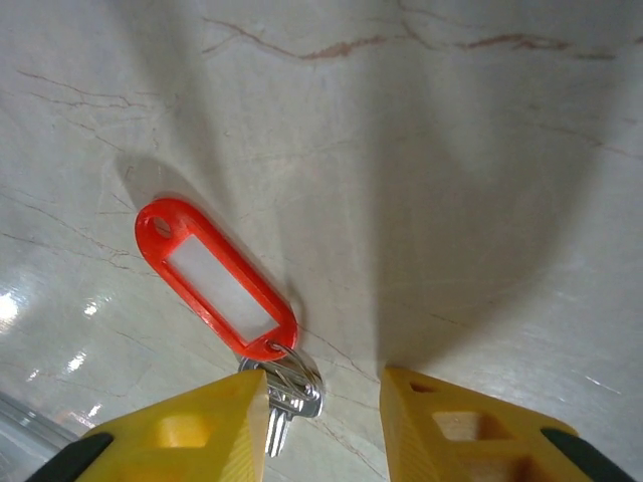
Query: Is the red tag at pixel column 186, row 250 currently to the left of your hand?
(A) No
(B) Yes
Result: B
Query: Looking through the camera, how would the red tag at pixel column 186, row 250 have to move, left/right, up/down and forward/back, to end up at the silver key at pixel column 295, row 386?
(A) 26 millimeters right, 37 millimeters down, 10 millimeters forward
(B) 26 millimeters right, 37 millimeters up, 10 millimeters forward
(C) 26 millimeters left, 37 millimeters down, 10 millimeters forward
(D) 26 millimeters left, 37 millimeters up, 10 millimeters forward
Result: A
